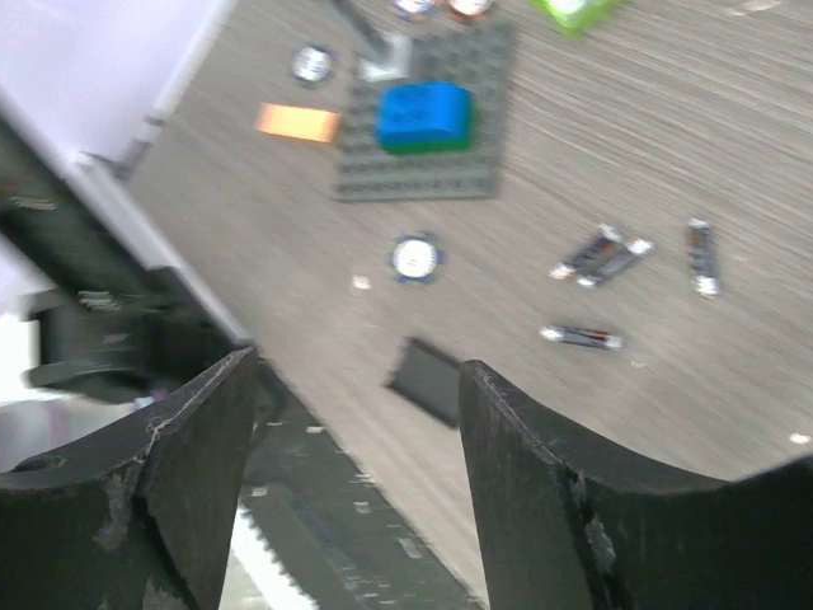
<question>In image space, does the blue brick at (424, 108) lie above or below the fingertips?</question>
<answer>Above</answer>
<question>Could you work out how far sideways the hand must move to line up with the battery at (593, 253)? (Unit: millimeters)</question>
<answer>139 mm to the right</answer>
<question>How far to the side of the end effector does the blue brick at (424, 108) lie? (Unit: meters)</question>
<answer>0.040 m to the right</answer>
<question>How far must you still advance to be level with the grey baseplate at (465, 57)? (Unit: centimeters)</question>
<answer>30.1 cm</answer>
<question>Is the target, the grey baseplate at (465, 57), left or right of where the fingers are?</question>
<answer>Right</answer>
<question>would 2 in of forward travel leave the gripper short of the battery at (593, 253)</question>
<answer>Yep</answer>
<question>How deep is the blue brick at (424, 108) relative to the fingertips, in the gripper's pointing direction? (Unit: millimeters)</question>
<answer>241 mm</answer>
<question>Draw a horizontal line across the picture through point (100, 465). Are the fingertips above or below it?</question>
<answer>Above</answer>
